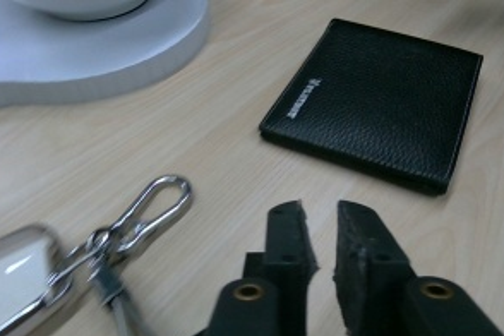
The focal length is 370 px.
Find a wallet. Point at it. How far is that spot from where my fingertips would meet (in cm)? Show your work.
Where the fingertips would meet: at (321, 230), depth ≈ 11.4 cm
Wallet: at (371, 107), depth ≈ 20.3 cm
Ahead = object depth - fingertip depth = 20.3 - 11.4 = 8.9 cm
Right of the fingertips ≈ 3.5 cm
Down from the fingertips ≈ -6.2 cm
Distance = √(ahead² + right² + down²) = √(8.9² + 3.5² + (-6.2)²) = 11.4 cm
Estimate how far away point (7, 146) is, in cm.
19.0
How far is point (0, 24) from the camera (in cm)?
23.4
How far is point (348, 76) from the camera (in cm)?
21.8
